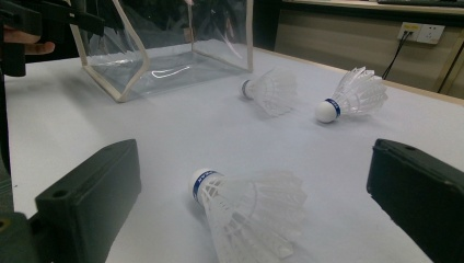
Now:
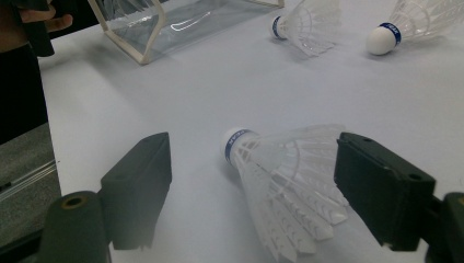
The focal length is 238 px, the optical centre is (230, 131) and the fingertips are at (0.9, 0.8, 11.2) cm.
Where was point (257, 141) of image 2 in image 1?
[223, 180]
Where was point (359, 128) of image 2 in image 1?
[306, 179]
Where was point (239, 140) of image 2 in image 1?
[206, 179]
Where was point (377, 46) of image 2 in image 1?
[323, 116]
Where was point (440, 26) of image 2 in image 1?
[367, 108]
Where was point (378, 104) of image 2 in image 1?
[322, 161]
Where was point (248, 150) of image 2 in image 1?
[215, 187]
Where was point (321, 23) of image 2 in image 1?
[281, 91]
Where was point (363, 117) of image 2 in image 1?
[310, 170]
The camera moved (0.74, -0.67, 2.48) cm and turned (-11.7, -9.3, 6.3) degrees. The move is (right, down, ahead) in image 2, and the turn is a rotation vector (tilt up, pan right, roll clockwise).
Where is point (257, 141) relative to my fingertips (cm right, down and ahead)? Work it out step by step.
Same point in image 1: (223, 180)
Lens distortion: small
Without the rotation = (223, 180) rotated by (11.7, 9.3, -6.3) degrees = (264, 129)
Shift in y = 129 - 141 = -12 px
Pixels from centre = 129 - 131 = -2 px
Depth = (focal length * move down - pixels from centre * move ahead) / shift = (238 * (-0.67) - (-2) * 2.48) / (-12) = (-159.46 - (-4.96)) / (-12) = -154.5 / (-12) = 12.9 cm
Right of the camera = (x - centre x) * depth / focal length = (257 - 230) * 12.9 / 238 = 1.5 cm
Down from the camera = (y - centre y) * depth / focal length = (141 - 131) * 12.9 / 238 = 0.5 cm
From the fingertips = (right, down, depth) - fingertips = (1.5, 0.5, 12.9) - (0.9, 0.8, 11.2) = (0.6, -0.3, 1.7) cm
Would the fingertips close on that exact spot? no
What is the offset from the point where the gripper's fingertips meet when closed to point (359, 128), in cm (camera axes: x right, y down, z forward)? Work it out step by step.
Same point in image 1: (306, 179)
Lens distortion: small
Without the rotation = (306, 179) rotated by (11.7, 9.3, -6.3) degrees = (352, 120)
Shift in y = 120 - 128 = -8 px, too small to triangulate
Estimated depth ~ 16.7 cm
Right of the camera = (x - centre x) * depth / focal length = (359 - 230) * 16.7 / 238 = 9.1 cm
Down from the camera = (y - centre y) * depth / focal length = (128 - 131) * 16.7 / 238 = -0.2 cm
From the fingertips = (right, down, depth) - fingertips = (9.1, -0.2, 16.7) - (0.9, 0.8, 11.2) = (8.2, -1.0, 5.5) cm
Would the fingertips close on that exact spot? no
